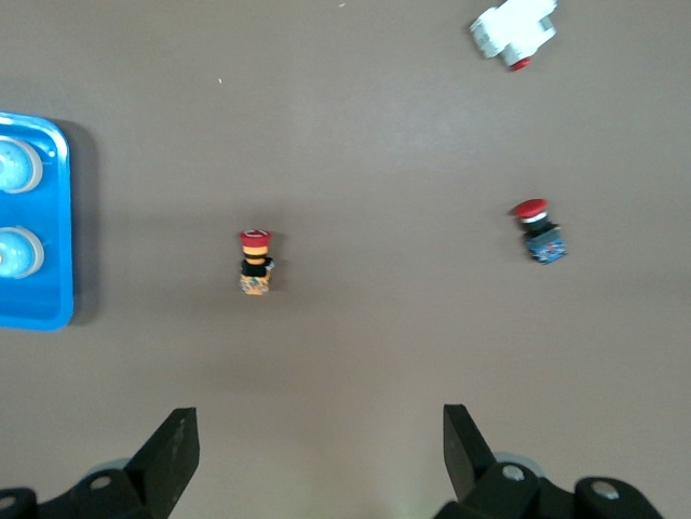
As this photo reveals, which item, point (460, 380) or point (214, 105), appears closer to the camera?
point (214, 105)

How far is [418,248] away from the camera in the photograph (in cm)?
54.9

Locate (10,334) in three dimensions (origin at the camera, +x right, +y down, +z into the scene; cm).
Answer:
(-46.4, 10.1, 56.9)

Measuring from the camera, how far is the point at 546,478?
63.5 cm

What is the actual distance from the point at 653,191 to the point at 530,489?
0.581 meters

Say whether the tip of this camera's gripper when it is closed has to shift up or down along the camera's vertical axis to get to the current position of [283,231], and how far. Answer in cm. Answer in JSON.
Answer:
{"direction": "up", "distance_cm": 9.8}

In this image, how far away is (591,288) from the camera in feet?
1.857

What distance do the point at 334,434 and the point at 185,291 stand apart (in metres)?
0.296

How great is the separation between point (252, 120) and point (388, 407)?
43.1 cm

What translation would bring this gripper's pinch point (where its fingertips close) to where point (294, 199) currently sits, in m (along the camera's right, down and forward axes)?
(-0.057, -0.138, 0.368)

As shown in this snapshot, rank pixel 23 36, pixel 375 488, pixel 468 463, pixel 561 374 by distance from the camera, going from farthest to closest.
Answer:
pixel 375 488 → pixel 561 374 → pixel 23 36 → pixel 468 463

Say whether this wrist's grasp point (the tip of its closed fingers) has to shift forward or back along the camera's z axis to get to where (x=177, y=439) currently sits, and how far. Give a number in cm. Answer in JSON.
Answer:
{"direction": "back", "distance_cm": 3.2}

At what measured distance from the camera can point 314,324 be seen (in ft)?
1.875

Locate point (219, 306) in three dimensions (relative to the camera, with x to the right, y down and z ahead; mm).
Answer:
(-173, 61, 563)

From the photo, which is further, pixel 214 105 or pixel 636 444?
pixel 636 444

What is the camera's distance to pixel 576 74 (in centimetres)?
50.2

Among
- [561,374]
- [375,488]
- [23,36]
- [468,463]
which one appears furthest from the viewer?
[375,488]

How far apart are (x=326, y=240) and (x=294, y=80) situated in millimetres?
198

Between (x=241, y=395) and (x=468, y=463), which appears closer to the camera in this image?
(x=468, y=463)

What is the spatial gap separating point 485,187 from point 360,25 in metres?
0.247

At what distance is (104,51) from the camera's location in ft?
1.600

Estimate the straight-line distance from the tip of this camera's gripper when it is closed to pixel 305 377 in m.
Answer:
0.442

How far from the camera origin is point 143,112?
19.84 inches

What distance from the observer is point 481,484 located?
0.337ft

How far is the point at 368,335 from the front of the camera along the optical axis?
577mm

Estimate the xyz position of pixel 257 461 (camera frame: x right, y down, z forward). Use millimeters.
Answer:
(-135, 299, 622)

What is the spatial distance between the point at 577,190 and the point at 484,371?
273 millimetres
